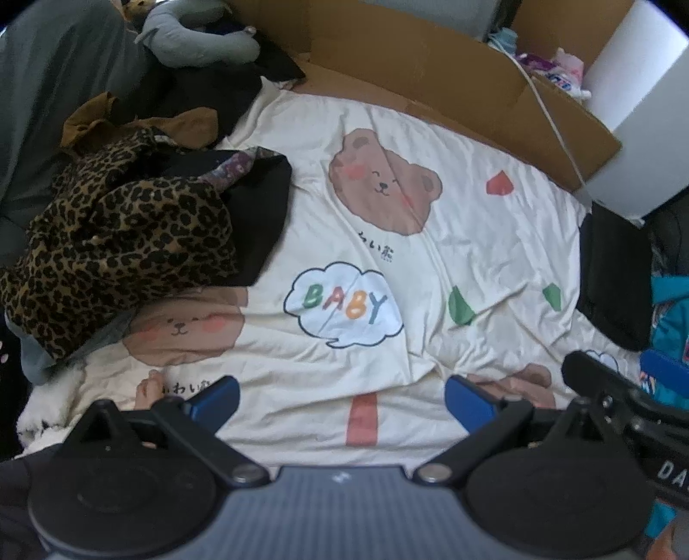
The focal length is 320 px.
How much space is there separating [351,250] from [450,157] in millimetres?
293

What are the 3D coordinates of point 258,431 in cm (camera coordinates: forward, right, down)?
(42.1, -12.1, 19.0)

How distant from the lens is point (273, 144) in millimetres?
538

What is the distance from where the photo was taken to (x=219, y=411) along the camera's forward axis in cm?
11.5

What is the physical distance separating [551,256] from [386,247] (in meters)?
0.333

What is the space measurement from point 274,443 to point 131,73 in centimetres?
73.7

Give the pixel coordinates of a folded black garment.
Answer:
(616, 276)

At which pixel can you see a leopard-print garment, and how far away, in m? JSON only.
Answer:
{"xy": [121, 250], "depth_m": 0.350}

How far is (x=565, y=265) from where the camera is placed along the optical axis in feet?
1.667

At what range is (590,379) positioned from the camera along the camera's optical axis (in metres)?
0.107

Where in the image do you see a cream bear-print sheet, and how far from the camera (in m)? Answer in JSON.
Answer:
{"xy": [431, 267], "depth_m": 0.496}

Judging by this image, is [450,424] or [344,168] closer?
[450,424]

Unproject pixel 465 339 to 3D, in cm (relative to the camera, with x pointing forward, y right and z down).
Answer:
(46.6, 19.2, 6.1)

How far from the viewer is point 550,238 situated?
1.715 ft

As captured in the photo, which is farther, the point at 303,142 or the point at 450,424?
the point at 303,142

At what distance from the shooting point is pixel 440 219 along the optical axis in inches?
20.50

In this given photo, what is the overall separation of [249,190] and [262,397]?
1.048 ft

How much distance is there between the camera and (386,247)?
0.503 meters

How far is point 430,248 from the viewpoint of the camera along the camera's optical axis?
1.652ft

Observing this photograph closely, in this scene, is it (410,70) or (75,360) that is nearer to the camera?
(75,360)
